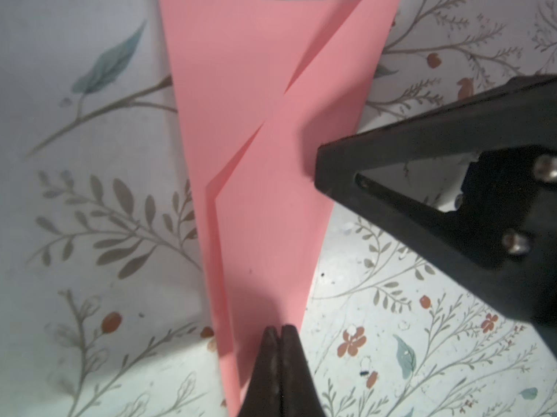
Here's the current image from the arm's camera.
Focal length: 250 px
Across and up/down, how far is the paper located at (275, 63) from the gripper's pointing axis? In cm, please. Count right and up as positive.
-0.1, 8.9

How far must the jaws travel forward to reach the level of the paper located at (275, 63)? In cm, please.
3.9

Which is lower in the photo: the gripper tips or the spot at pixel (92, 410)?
the spot at pixel (92, 410)

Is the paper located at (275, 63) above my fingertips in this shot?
yes

